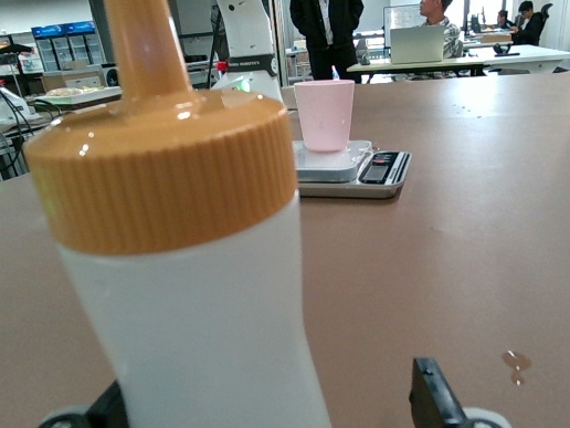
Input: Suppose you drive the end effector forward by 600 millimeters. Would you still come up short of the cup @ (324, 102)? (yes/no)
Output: no
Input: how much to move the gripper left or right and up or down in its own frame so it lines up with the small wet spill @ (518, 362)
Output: 12.1 centimeters right and 3.2 centimeters down
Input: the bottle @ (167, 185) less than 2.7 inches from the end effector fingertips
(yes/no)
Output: no
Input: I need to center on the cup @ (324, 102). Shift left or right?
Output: right
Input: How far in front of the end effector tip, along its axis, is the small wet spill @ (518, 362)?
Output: 6.5 centimeters
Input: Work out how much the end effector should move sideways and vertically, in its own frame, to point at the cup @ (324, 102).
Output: 2.1 centimeters right and 14.6 centimeters up
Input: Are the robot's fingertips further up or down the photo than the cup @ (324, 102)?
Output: down
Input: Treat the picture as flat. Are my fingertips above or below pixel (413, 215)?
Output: below
